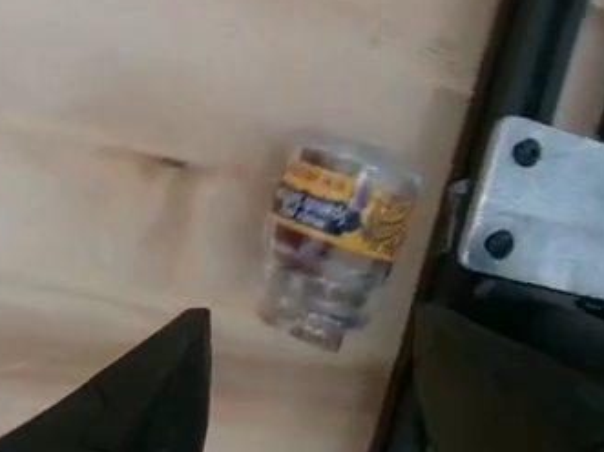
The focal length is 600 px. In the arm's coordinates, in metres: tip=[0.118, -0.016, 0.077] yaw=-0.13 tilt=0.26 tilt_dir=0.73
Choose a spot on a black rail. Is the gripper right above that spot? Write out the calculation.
Black rail: pixel (539, 84)
Spot straight below the gripper: (243, 243)
Error right in the picture ≈ 0.095 m
Error up in the picture ≈ 0.053 m
Picture right, in the arm's axes = (cos(yaw), sin(yaw)) = (cos(-0.13), sin(-0.13)) = (0.992, -0.130)
Picture up, in the arm's axes = (-sin(yaw), cos(yaw)) = (0.130, 0.992)
Move = error right × picture right + error up × picture up = 0.095 × (0.992, -0.130) + 0.053 × (0.130, 0.992) = (0.101, 0.040) m
Target = tip + move = (0.118, -0.016) + (0.101, 0.040) = (0.219, 0.024) m
Length of the move = √(0.101² + 0.040²) = 0.109 m
Lined up (within 0.02 m)? 0.109 ≥ 0.02, so no
